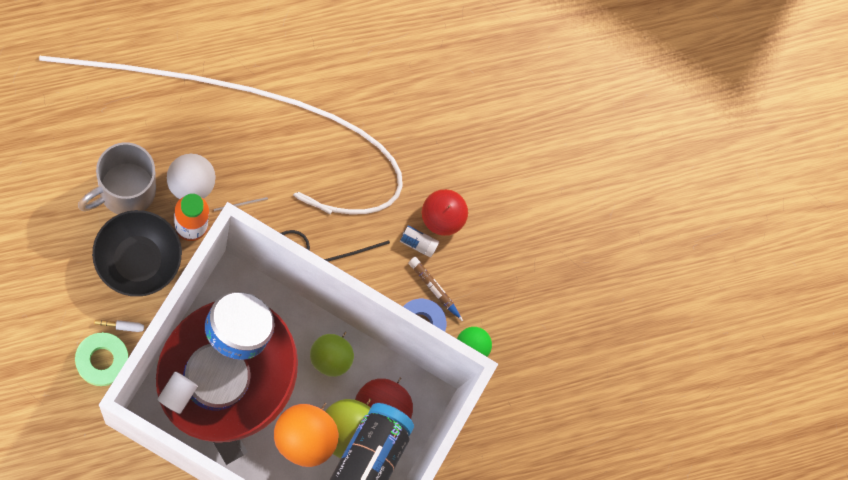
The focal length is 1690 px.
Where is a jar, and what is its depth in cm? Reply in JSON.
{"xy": [375, 445], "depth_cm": 212.5}
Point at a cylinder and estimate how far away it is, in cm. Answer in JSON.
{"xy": [177, 392], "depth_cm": 214.9}
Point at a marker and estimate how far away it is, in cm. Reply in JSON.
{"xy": [434, 286], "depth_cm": 236.9}
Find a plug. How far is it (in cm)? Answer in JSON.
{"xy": [122, 325], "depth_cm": 229.6}
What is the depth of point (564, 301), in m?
2.406
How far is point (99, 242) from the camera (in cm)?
229.8
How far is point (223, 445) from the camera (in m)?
2.239
